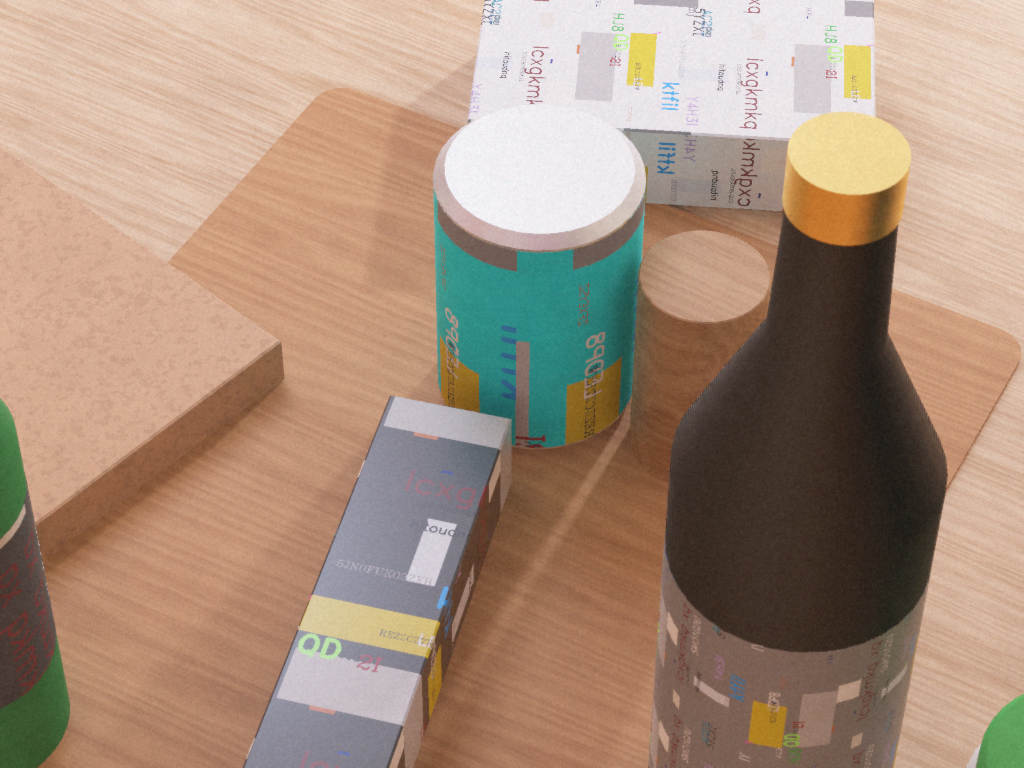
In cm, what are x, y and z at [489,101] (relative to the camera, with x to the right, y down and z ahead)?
(-0.9, -11.2, 106.1)

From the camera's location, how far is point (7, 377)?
0.98m

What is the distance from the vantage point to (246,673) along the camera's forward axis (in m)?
0.92

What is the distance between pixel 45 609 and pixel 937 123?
0.45 m

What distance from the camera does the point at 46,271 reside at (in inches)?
40.17

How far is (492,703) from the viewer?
0.91 m

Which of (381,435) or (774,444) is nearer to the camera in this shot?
(774,444)

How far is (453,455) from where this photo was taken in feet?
3.08

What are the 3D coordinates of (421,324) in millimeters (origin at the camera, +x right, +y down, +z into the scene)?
(-35, -23, 1032)

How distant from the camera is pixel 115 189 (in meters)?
1.08

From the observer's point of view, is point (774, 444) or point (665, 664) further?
point (665, 664)

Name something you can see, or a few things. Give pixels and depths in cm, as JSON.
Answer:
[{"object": "bottle", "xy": [804, 494], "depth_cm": 70.4}, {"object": "can", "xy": [538, 271], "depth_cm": 91.6}]

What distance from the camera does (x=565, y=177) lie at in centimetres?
92.7

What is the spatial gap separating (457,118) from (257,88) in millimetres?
86

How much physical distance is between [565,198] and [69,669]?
0.769 ft

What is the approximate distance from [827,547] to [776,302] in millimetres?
70

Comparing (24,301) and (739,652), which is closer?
(739,652)

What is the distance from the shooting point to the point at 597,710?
90.9cm
